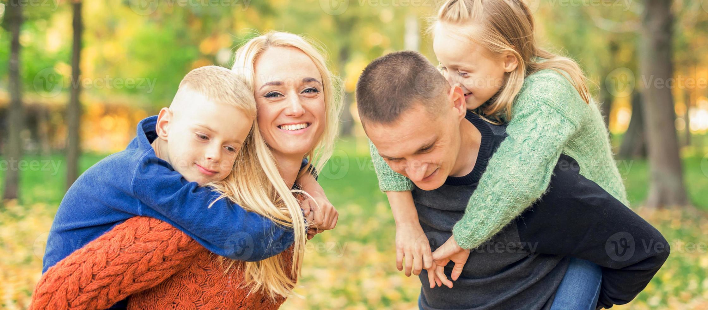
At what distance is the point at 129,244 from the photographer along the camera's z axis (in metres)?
1.93

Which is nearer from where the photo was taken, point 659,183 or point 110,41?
point 659,183

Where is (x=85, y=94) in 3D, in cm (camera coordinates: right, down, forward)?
(-1021, -230, 2055)

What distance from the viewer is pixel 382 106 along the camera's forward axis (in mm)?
2020

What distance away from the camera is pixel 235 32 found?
15758 mm

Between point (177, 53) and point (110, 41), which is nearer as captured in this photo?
point (177, 53)

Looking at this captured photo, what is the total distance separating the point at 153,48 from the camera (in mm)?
14164

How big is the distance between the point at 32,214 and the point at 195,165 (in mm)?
7080

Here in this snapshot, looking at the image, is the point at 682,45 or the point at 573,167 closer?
the point at 573,167

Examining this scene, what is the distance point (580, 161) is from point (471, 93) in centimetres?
54

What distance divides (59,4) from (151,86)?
3.89 m

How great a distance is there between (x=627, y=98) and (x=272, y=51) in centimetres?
3238

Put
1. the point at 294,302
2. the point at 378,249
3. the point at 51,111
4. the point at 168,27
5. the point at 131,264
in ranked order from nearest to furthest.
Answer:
the point at 131,264 < the point at 294,302 < the point at 378,249 < the point at 168,27 < the point at 51,111

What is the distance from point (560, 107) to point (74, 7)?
7.60 metres

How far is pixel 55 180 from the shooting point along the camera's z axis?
1174 centimetres

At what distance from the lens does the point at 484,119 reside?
7.74 ft

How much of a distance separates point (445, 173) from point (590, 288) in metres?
0.83

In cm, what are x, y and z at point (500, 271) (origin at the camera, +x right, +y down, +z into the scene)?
(64, 51, 235)

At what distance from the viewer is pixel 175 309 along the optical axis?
2.09 meters

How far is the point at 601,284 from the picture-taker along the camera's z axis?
2.38 meters

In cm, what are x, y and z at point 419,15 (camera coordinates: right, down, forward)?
(146, -309, 1202)

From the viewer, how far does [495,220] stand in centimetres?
207

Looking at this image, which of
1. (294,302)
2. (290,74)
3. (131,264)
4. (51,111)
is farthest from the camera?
(51,111)
